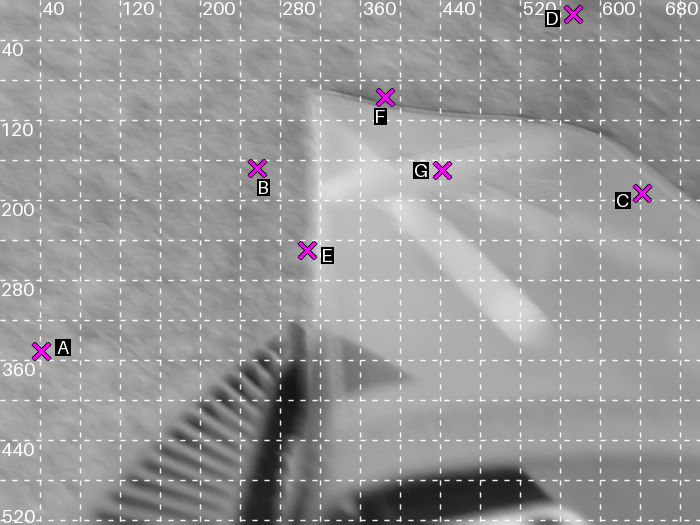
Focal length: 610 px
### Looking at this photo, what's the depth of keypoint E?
27.0 centimeters.

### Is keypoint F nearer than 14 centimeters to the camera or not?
No.

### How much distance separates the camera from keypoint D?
27.8 centimeters.

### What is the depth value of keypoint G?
25.3 centimeters.

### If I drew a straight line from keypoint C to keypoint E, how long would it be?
14.3 centimeters.

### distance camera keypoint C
25.3 centimeters.

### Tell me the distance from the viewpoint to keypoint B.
27.7 centimeters.

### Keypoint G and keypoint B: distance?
8.4 centimeters.

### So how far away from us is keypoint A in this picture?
27.2 centimeters.

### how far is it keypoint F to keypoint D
9.4 centimeters.

